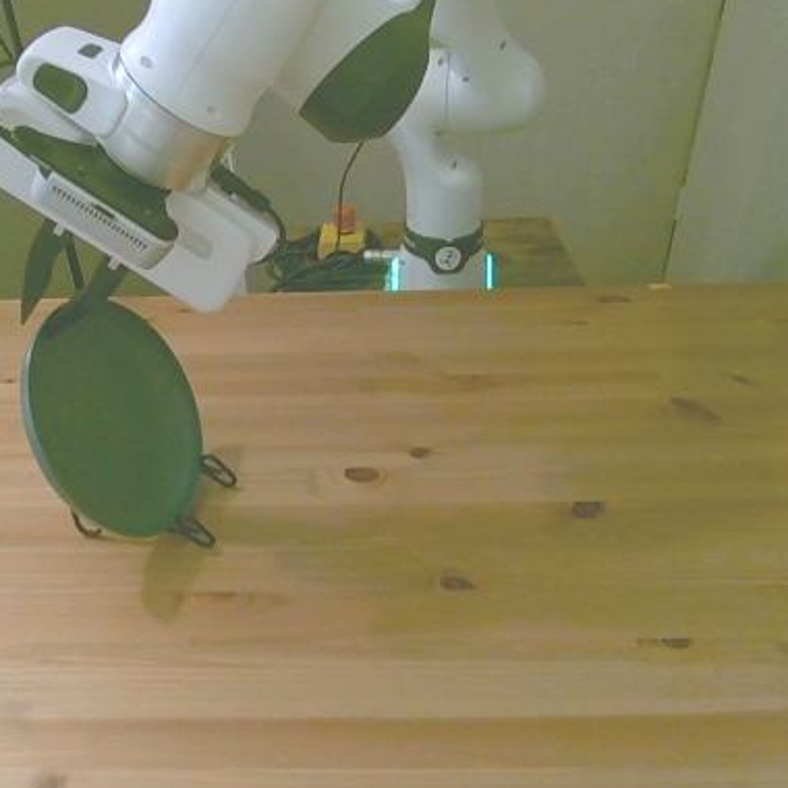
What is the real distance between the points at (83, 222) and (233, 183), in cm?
10.4
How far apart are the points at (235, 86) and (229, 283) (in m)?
0.14
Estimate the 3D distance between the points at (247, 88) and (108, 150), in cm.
9.1
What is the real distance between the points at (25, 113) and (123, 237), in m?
0.10
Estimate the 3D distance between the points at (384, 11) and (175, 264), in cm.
21.6
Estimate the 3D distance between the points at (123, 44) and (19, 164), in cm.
10.9
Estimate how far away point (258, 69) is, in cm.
45.7
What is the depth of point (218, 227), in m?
0.53
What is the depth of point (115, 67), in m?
0.47
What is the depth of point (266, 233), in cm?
54.8
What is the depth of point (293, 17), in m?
0.44
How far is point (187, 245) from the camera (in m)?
0.54
